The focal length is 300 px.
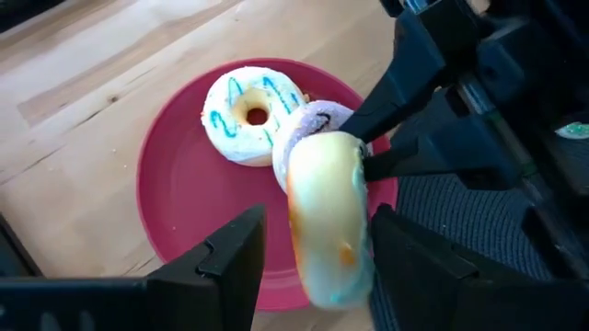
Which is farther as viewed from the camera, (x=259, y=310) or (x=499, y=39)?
(x=259, y=310)

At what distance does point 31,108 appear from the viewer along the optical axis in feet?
0.815

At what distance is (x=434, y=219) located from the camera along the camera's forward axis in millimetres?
261

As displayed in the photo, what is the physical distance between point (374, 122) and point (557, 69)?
0.065 m

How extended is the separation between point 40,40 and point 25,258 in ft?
0.622

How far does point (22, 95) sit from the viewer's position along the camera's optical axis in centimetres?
25.0

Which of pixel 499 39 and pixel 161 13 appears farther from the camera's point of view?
pixel 161 13

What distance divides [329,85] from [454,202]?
154 millimetres

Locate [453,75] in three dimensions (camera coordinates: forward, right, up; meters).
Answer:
(0.117, 0.062, 0.037)

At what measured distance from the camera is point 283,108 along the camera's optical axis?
0.741 ft

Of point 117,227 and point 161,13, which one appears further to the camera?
point 161,13

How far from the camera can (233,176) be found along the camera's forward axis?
0.251 metres

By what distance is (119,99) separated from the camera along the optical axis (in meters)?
0.259

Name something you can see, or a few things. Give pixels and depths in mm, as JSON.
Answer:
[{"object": "red plate", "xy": [184, 192], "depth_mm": 240}, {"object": "cream donut", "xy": [250, 112], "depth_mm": 244}]

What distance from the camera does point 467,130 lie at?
112mm

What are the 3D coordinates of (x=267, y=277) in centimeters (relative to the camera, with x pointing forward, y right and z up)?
(22.4, -2.2, -8.2)

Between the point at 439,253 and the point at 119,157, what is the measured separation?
0.254 meters

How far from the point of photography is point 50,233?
0.738 feet
